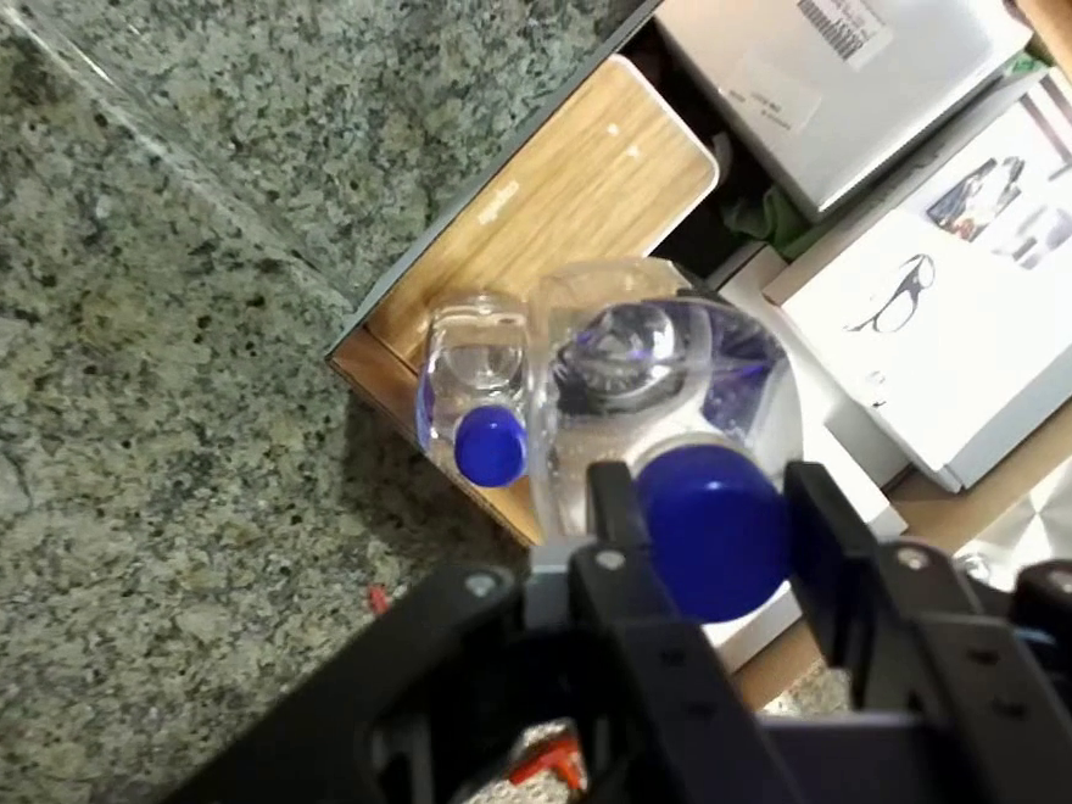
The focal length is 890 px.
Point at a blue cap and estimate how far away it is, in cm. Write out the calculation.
Location: (713, 507)
Opposite edges: (698, 444), (739, 615)
Apparent size = sqrt((739 - 698)^2 + (615 - 444)^2) = 176 px
Actual size ≈ 3.2 cm
Distance = focal length * actual size / apparent size = 890 * 3.2 / 176 = 16.2 cm
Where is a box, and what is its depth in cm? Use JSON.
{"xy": [989, 278], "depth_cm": 47.9}
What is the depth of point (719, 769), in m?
0.079
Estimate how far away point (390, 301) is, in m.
0.504
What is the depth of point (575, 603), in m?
0.122
